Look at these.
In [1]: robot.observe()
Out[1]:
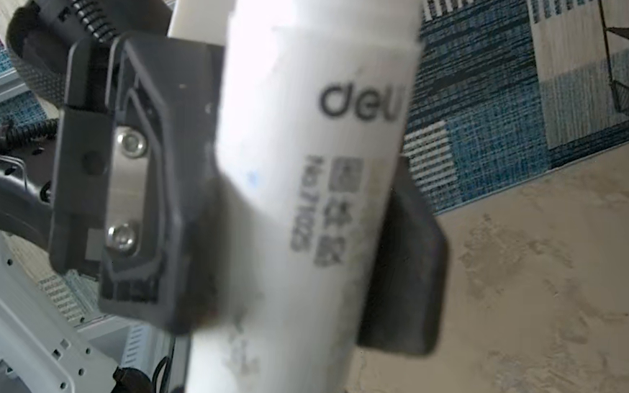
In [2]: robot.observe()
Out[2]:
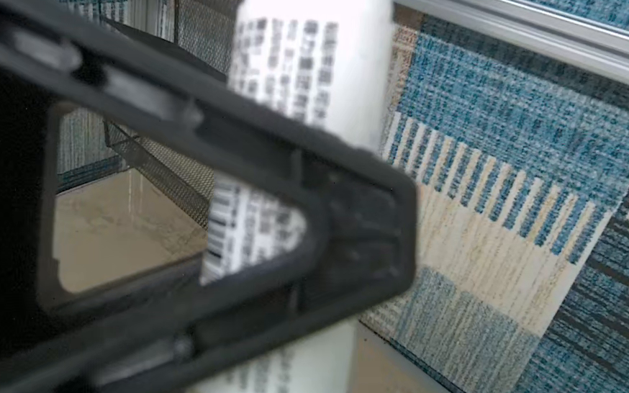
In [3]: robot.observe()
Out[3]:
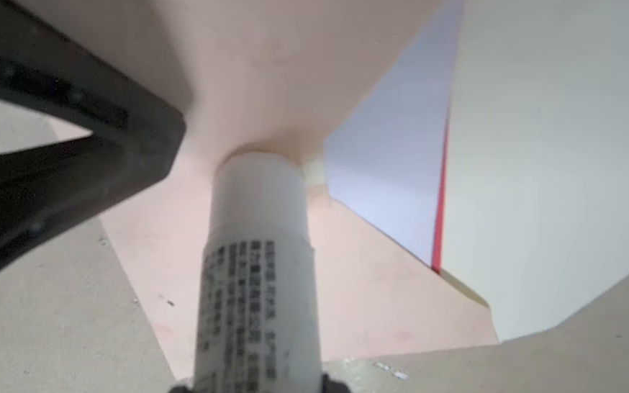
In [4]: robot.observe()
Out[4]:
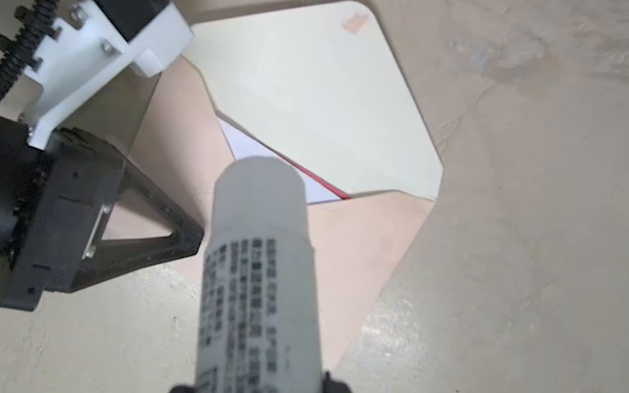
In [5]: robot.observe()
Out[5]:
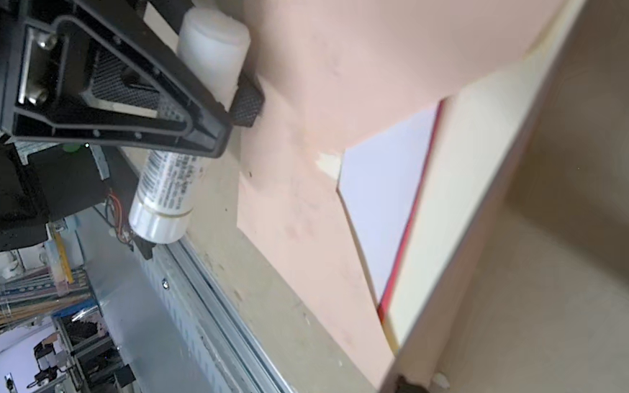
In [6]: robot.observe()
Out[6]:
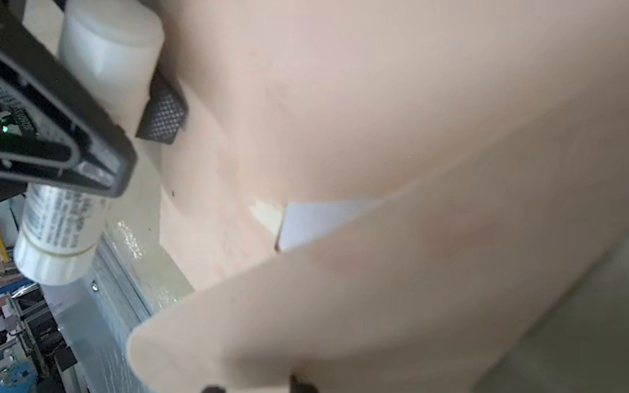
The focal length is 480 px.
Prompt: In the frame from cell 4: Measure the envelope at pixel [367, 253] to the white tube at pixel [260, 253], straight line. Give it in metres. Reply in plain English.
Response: The straight-line distance between the envelope at pixel [367, 253] and the white tube at pixel [260, 253] is 0.187 metres.

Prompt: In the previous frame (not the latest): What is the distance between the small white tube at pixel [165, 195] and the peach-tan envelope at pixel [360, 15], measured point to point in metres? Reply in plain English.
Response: The Euclidean distance from the small white tube at pixel [165, 195] to the peach-tan envelope at pixel [360, 15] measures 0.101 metres.

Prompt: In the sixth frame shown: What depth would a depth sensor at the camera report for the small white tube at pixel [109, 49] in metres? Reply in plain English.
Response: Along the camera's viewing axis, the small white tube at pixel [109, 49] is 0.106 metres out.

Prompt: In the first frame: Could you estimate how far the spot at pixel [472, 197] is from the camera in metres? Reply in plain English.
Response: In camera coordinates, the spot at pixel [472, 197] has a depth of 0.817 metres.

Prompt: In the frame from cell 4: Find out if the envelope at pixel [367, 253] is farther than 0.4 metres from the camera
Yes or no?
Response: No.

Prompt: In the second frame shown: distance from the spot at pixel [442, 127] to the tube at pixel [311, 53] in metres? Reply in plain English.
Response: The vector from the spot at pixel [442, 127] to the tube at pixel [311, 53] has a length of 0.474 metres.

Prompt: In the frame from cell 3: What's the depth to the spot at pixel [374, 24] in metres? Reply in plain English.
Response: The camera is separated from the spot at pixel [374, 24] by 0.094 metres.

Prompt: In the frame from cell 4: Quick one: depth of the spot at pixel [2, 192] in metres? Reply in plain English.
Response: Judging by eye, the spot at pixel [2, 192] is 0.181 metres from the camera.

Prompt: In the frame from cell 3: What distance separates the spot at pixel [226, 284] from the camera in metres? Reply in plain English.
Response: The z-distance from the camera to the spot at pixel [226, 284] is 0.091 metres.

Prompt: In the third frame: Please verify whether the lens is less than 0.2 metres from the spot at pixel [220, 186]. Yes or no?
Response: Yes.

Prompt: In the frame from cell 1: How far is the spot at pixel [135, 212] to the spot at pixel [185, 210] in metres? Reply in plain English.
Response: The 3D distance between the spot at pixel [135, 212] and the spot at pixel [185, 210] comes to 0.065 metres.

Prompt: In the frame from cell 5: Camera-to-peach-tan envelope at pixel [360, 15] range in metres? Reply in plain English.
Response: Seen from the camera, the peach-tan envelope at pixel [360, 15] lies at a depth of 0.130 metres.

